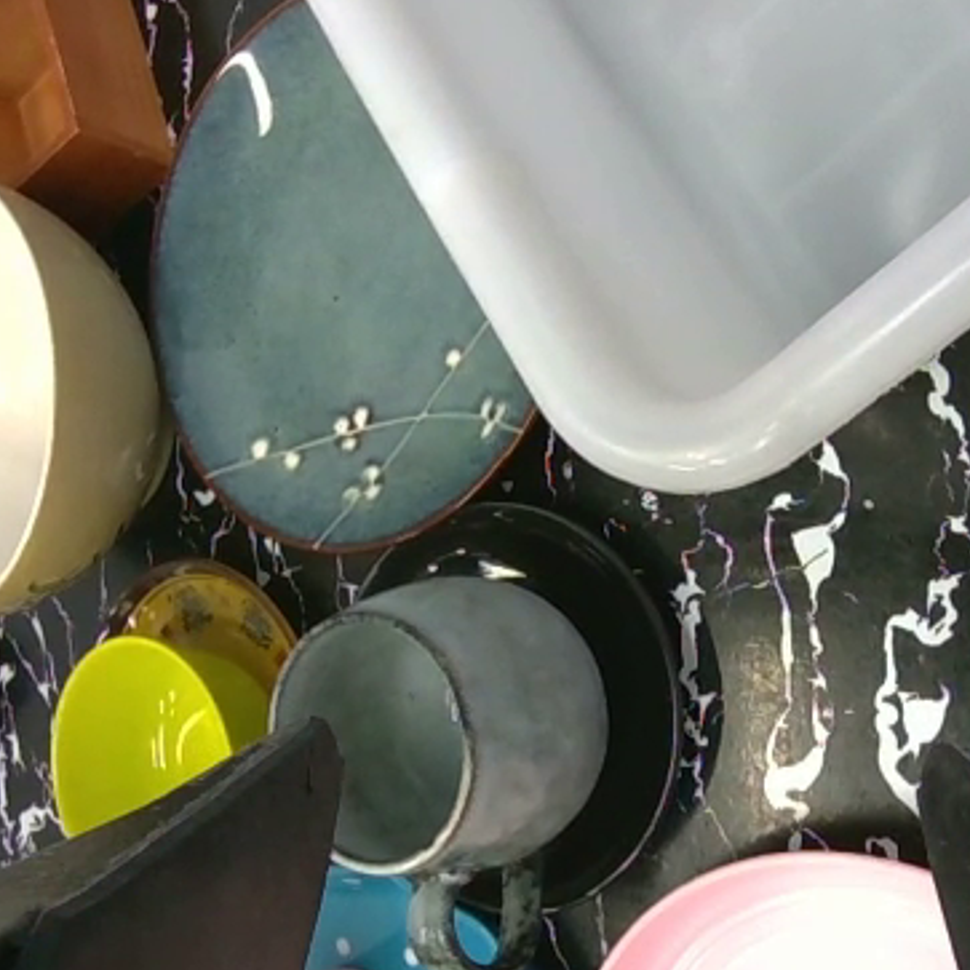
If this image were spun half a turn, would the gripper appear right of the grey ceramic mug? No
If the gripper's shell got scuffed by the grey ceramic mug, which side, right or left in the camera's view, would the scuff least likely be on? Right
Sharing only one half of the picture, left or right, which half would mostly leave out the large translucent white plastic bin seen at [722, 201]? Left
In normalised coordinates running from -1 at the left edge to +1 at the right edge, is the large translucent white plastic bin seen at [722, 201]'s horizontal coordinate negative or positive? Positive
